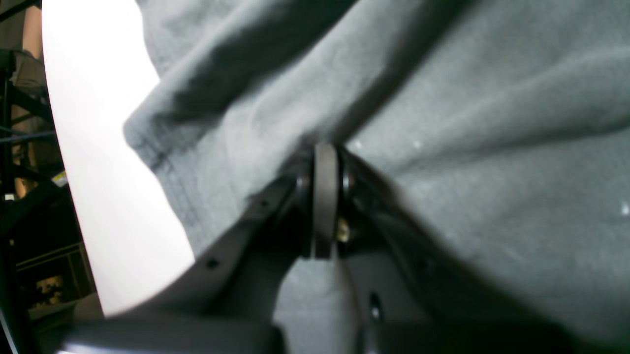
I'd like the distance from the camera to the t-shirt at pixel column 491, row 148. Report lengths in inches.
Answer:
About 3.6 in from the camera.
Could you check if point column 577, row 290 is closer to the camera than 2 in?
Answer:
No.
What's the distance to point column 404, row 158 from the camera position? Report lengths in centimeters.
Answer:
Approximately 10.4 cm.
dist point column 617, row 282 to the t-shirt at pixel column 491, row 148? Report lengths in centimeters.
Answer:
About 5.5 cm.
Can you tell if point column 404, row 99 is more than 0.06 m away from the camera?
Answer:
Yes.
